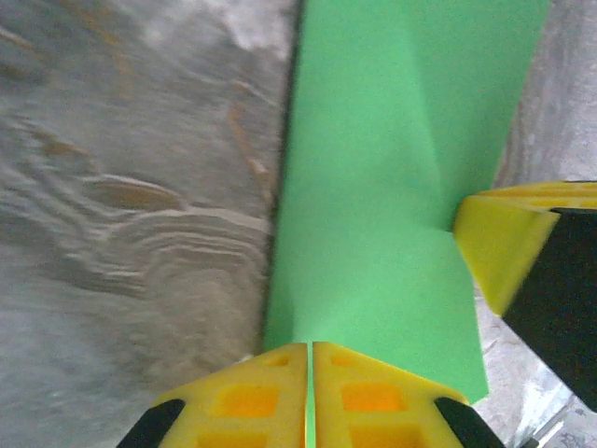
| depth reading for the surface at 85,424 | 7.3 cm |
| sensor-to-surface at 242,297 distance | 8.6 cm |
| distance from the surface at 126,72 to the surface at 114,91 | 0.3 cm |
| extra camera distance the surface at 344,94 compared to the surface at 126,72 | 2.7 cm |
